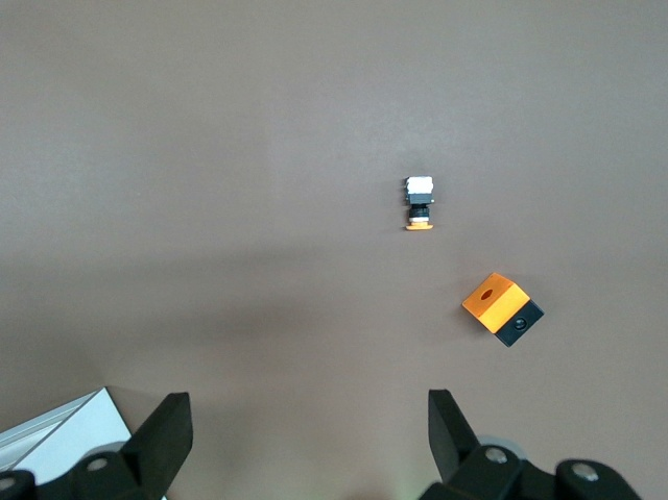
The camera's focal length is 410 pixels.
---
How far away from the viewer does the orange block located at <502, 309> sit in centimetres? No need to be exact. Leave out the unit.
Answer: 56
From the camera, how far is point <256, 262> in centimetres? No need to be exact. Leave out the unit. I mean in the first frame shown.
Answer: 62
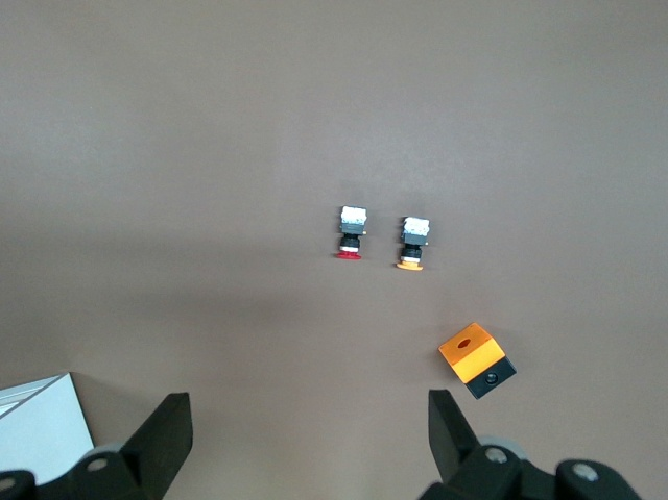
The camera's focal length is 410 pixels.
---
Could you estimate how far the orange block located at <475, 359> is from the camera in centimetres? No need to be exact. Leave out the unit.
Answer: 56
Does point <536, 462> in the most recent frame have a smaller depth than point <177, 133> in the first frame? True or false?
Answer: false
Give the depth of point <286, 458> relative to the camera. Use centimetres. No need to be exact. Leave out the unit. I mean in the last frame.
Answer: 66
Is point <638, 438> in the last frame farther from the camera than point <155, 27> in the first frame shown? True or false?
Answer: true
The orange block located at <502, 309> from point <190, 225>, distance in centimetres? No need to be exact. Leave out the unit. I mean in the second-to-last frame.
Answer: 47
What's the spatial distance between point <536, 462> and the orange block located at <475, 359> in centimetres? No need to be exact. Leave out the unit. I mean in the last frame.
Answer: 27
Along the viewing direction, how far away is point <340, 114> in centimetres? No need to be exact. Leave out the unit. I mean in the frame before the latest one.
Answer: 58
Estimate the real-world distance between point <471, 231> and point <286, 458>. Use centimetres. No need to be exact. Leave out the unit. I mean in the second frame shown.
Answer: 47
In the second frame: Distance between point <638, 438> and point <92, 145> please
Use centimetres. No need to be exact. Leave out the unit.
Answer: 98
